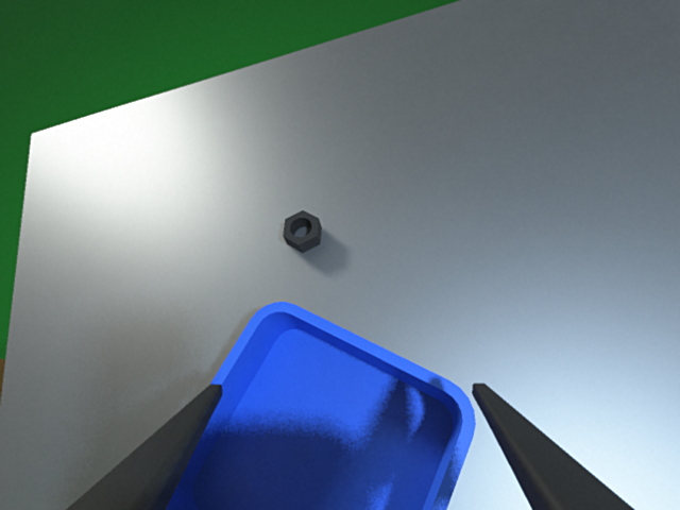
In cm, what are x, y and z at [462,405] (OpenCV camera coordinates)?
(4.6, 5.7, 14.9)

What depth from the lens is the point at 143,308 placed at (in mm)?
220

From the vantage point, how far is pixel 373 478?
167 millimetres

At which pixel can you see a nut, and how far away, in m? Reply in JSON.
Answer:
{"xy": [300, 223], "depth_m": 0.226}

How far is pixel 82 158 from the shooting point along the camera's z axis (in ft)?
0.913

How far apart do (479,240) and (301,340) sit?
0.108 metres

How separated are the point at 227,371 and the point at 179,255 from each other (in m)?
0.095

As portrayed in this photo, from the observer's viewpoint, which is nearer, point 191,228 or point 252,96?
point 191,228

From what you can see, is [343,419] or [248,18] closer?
[343,419]

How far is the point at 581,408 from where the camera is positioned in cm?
17.1

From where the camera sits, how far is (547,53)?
26.5cm

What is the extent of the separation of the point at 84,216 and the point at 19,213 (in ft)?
5.140

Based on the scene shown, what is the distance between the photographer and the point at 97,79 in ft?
5.702

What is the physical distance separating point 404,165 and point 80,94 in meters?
1.977

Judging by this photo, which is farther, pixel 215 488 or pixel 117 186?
pixel 117 186

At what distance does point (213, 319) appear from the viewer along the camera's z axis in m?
0.212

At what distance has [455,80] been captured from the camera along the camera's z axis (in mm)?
265

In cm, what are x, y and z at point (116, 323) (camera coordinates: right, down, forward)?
(-12.3, 3.8, 21.8)

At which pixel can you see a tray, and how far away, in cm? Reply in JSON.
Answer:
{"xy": [325, 425], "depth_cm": 17.8}
